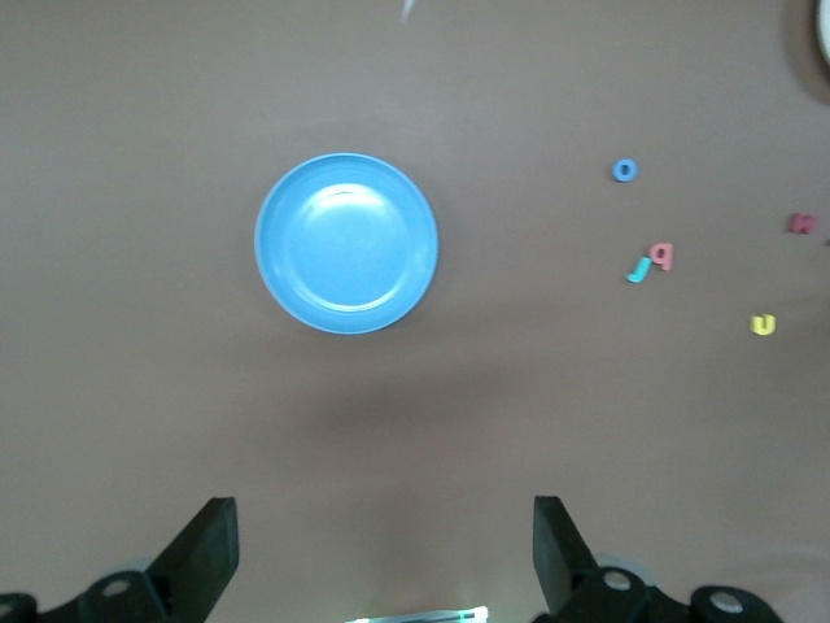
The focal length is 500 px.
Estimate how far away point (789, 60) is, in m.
0.56
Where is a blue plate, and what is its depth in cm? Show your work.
Location: (346, 234)
Edges: (254, 243), (437, 243)
Apparent size = 437 - 254 = 183 px
Actual size ≈ 20.0 cm
Depth = focal length × actual size / apparent size = 500 × 20.0 / 183 = 54.6 cm
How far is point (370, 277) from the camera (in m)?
0.58
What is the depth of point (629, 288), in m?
0.60
